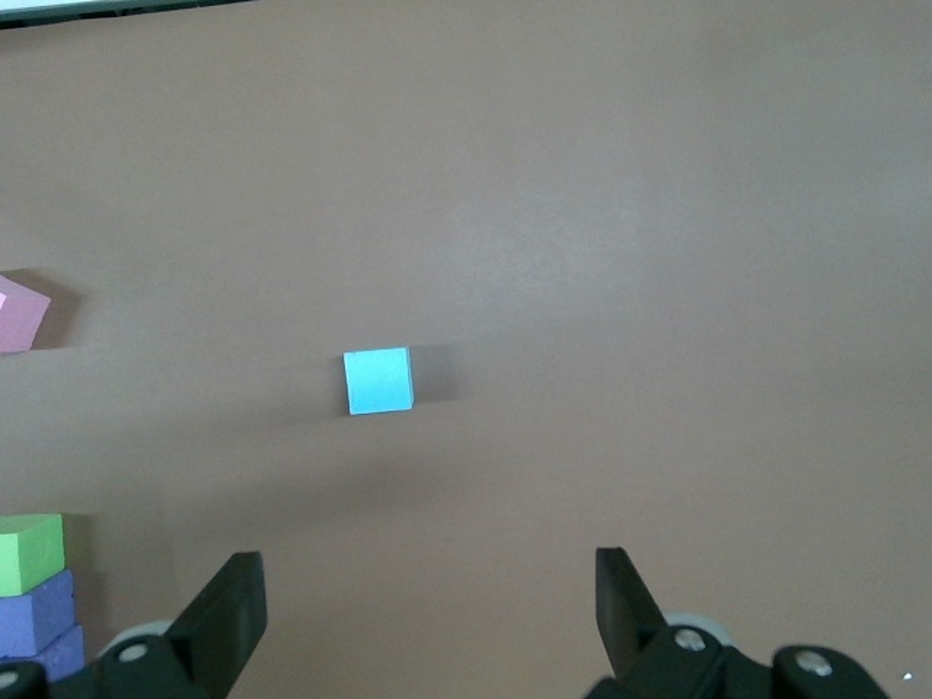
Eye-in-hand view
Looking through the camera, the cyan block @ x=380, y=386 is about 53 cm away.
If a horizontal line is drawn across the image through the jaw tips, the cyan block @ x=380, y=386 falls above it.
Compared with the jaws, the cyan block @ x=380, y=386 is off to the left.
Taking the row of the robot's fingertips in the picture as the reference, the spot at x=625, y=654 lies below it.
